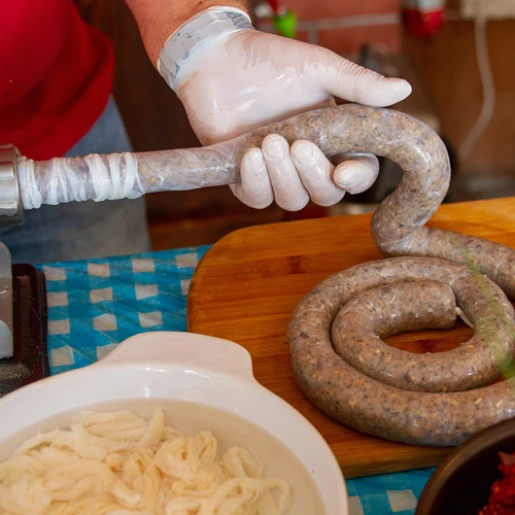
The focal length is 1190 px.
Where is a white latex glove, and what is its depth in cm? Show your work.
Position in the image: (275, 95)
Edges: (191, 56), (376, 175)
Size in pixels = sqrt((376 - 191)^2 + (175 - 56)^2) = 220 px
True size: about 14.8 cm
Distance from the camera = focal length * true size / size in pixels = 1190 * 14.8 / 220 = 80.1 cm
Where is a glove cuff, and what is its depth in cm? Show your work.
Position in the image: (198, 38)
Edges: (158, 69), (237, 8)
Size in pixels = sqrt((237 - 158)^2 + (69 - 8)^2) = 100 px
True size: about 6.9 cm
Distance from the camera = focal length * true size / size in pixels = 1190 * 6.9 / 100 = 82.1 cm
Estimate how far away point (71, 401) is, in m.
0.65
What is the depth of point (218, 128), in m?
0.82
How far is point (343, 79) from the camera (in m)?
0.77
